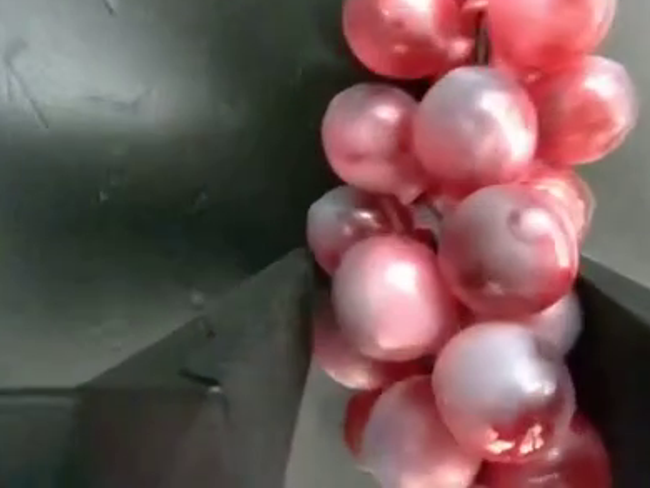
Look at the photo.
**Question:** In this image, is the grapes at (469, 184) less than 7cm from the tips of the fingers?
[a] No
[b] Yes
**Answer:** b

